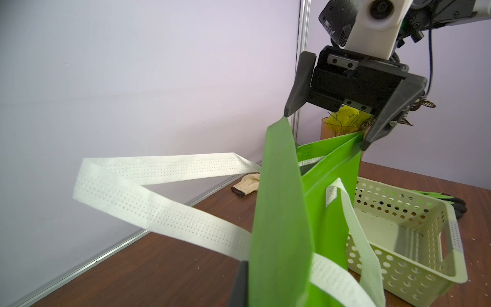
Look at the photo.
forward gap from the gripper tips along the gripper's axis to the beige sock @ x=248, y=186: 39cm
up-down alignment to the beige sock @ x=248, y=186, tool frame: down: 21cm
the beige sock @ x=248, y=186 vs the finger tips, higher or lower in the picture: higher
